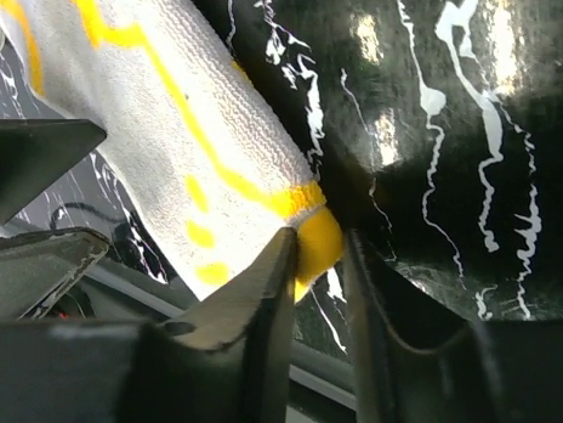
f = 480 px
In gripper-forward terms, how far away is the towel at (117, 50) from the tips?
8.0 cm
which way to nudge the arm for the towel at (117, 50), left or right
left
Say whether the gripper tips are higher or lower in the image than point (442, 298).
higher
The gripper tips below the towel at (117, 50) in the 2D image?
yes
